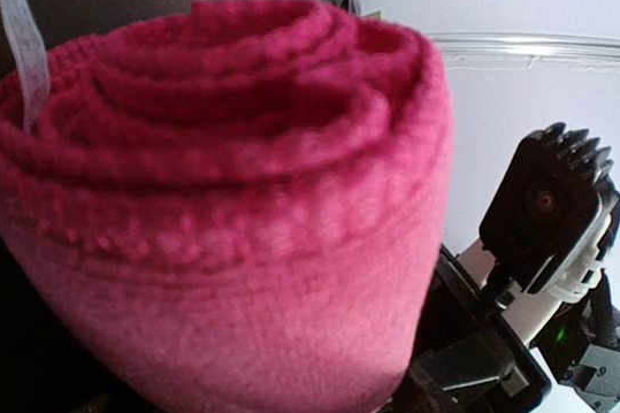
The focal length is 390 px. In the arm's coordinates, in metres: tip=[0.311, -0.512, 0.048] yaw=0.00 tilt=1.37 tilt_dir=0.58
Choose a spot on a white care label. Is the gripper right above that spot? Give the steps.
White care label: at (24, 37)
Spot straight below the gripper: (165, 367)
Offset right in the image ≈ -0.058 m
Offset up in the image ≈ 0.074 m
Image right, in the arm's axes = (cos(yaw), sin(yaw)) = (cos(0.00), sin(0.00)) = (1.000, 0.000)
Image up, in the arm's axes = (-sin(yaw), cos(yaw)) = (0.000, 1.000)
Move = offset right × image right + offset up × image up = -0.058 × (1.000, 0.000) + 0.074 × (0.000, 1.000) = (-0.058, 0.074) m
New position = tip + move = (0.311, -0.512) + (-0.058, 0.074) = (0.253, -0.438) m
Distance to move = √((-0.058)² + 0.074²) = 0.094 m
Lined up (within 0.02 m)? 0.094 ≥ 0.02, so no
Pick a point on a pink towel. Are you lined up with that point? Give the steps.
Pink towel: at (221, 200)
Spot straight below the gripper: (165, 367)
Offset right in the image ≈ -0.065 m, after correcting for the viewing angle (in raw pixels, the point is right of the landing spot)
Offset up in the image ≈ 0.043 m
Image right, in the arm's axes = (cos(yaw), sin(yaw)) = (cos(0.00), sin(0.00)) = (1.000, 0.000)
Image up, in the arm's axes = (-sin(yaw), cos(yaw)) = (0.000, 1.000)
Move = offset right × image right + offset up × image up = -0.065 × (1.000, 0.000) + 0.043 × (0.000, 1.000) = (-0.065, 0.043) m
New position = tip + move = (0.311, -0.512) + (-0.065, 0.043) = (0.246, -0.469) m
Distance to move = √((-0.065)² + 0.043²) = 0.078 m
Lined up (within 0.02 m)? 0.078 ≥ 0.02, so no
